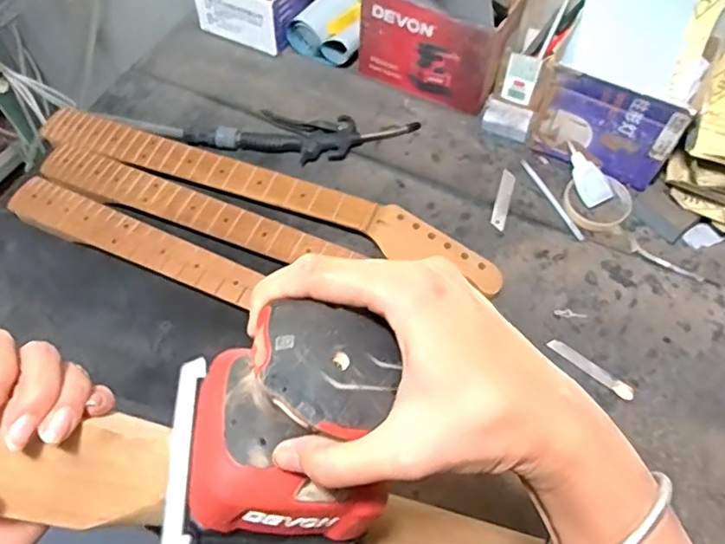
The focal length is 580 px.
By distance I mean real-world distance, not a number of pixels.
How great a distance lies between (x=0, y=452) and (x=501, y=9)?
2.330 ft

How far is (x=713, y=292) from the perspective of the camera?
2.281 ft

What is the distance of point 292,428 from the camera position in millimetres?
256

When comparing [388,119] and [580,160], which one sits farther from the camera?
[388,119]

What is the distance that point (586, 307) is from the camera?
683mm

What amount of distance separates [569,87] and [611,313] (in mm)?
273

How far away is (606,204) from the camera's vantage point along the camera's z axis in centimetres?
75.5

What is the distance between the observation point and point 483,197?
771 millimetres

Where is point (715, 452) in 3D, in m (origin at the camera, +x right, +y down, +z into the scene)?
(0.364, 0.186, 0.603)

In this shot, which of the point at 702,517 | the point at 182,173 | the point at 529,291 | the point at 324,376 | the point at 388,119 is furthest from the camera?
the point at 388,119

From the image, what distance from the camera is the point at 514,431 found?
0.228 m

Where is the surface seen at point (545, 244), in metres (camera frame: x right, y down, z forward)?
(0.230, -0.034, 0.733)

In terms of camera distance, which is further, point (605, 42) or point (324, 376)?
point (605, 42)

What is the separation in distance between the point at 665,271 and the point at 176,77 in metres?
0.731

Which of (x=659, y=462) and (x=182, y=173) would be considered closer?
(x=659, y=462)

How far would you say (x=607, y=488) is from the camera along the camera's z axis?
0.227m

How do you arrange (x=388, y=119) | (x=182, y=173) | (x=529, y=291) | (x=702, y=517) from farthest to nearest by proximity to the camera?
(x=388, y=119) → (x=182, y=173) → (x=529, y=291) → (x=702, y=517)

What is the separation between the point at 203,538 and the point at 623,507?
0.608ft

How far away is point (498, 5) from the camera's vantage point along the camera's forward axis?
0.731m

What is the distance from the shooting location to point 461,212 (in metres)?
0.759

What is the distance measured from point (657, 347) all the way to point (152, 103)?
74.9 centimetres

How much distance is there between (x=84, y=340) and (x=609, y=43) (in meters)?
0.744

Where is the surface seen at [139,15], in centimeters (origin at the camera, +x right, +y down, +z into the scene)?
(-49.6, -57.1, 129.9)
